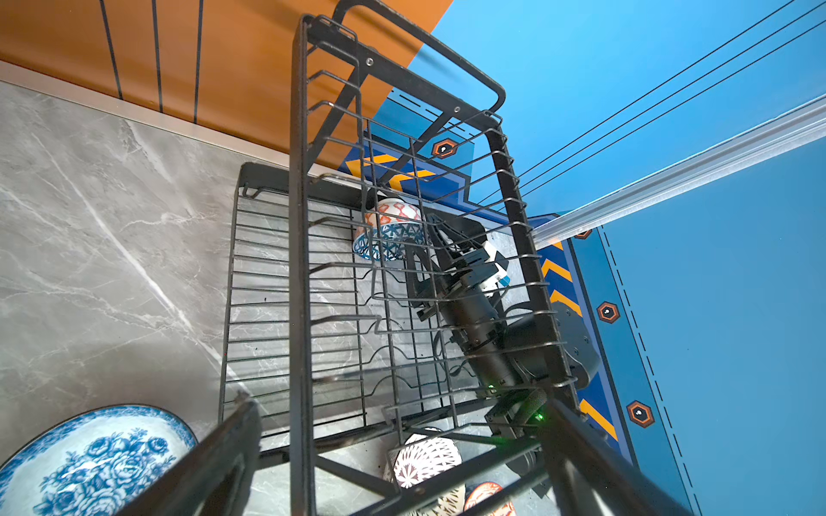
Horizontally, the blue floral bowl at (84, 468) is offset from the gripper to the left.
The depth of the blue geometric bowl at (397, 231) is 375 mm.
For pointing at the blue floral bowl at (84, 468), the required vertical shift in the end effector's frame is down.
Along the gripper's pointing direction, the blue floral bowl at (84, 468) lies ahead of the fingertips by 74 mm.
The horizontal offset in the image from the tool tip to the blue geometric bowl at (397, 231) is 3 mm left.
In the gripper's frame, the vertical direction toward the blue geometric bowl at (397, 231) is down.
